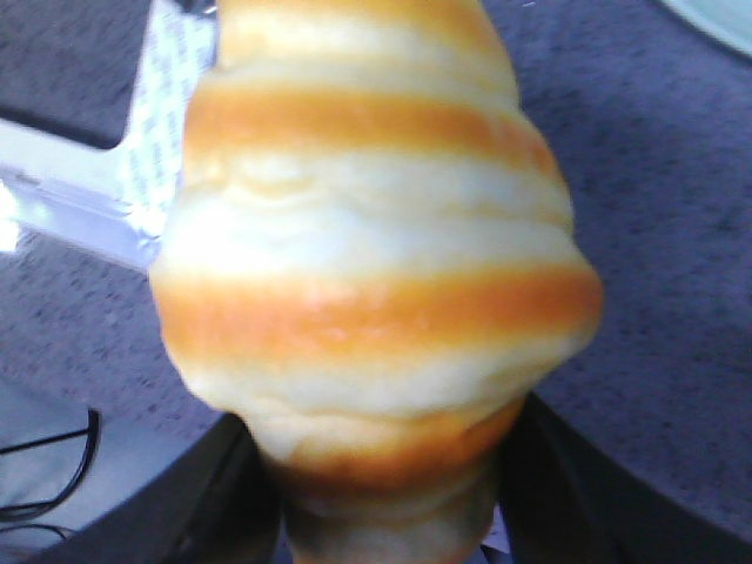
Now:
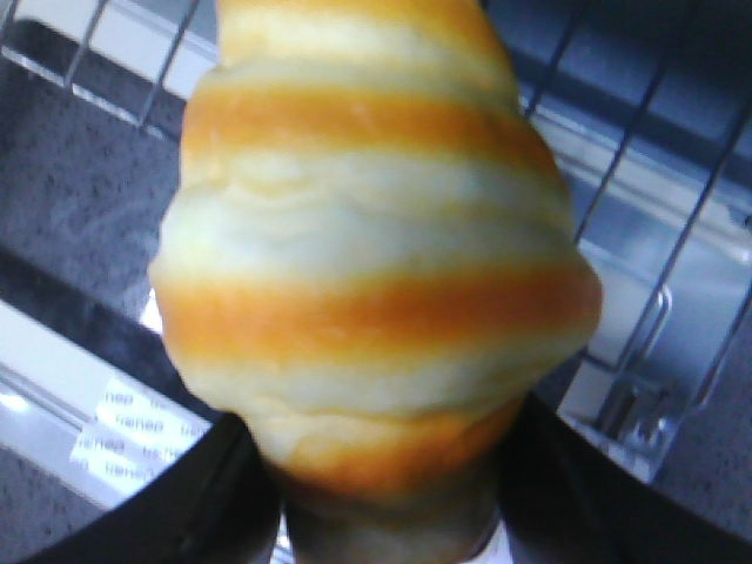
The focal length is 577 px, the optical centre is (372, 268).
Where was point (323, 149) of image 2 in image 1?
moved
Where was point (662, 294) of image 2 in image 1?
out of view
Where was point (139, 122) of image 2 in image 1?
out of view
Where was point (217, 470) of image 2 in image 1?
on the gripper
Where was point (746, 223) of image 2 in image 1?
out of view
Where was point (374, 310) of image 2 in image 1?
moved
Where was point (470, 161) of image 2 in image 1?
moved
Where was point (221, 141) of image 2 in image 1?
moved
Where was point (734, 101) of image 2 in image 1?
out of view
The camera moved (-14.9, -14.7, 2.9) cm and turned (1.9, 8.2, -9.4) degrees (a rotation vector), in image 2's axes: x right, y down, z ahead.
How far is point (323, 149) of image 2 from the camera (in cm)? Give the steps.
In image 1: it moved, so can't triangulate
Depth ≈ 7.7 cm
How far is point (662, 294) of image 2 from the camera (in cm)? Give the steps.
In image 1: out of view, so can't triangulate
Depth ≈ 17.8 cm
